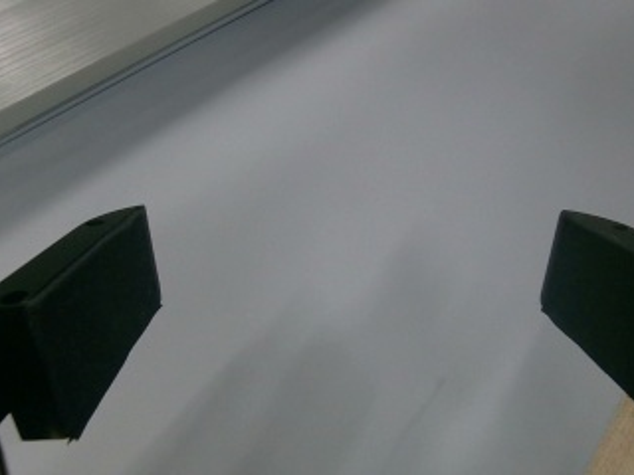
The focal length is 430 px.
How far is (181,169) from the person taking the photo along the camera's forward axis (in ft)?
0.591

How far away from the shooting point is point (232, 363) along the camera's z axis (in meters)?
0.136

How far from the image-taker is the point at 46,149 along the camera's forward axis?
0.602ft

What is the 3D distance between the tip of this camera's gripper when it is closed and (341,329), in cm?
4.3

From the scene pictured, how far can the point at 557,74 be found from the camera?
0.225 metres

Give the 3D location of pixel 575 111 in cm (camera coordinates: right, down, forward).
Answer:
(12.7, -6.2, 20.9)

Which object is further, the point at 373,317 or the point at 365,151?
the point at 365,151

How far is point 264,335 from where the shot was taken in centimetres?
14.2

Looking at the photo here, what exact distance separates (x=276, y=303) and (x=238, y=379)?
0.028m

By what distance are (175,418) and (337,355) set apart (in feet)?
0.172

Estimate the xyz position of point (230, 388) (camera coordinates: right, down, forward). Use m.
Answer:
(-0.026, 0.047, 0.132)

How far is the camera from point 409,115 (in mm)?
203

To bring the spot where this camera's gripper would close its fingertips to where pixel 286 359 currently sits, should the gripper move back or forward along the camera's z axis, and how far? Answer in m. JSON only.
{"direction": "forward", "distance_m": 0.026}

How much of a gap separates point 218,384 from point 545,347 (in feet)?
0.353

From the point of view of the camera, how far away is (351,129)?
197 millimetres

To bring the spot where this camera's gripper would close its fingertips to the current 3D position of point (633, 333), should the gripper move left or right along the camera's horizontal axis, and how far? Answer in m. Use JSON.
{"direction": "right", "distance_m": 0.043}

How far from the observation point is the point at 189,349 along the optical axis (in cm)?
13.8

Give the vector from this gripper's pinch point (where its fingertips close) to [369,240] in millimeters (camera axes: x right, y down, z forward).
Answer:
(9, -1, 53)

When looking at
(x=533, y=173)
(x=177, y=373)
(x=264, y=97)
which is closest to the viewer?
(x=177, y=373)

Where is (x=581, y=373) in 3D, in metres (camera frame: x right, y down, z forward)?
(0.086, 0.044, 0.138)

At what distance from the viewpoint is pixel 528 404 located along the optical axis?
13.2cm

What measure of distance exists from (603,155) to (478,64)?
0.255 ft

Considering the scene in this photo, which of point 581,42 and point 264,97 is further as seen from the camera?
point 581,42

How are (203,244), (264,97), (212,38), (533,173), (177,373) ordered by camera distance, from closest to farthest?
(177,373)
(203,244)
(533,173)
(264,97)
(212,38)

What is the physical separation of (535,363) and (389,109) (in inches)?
5.01

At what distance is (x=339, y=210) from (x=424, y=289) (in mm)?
45
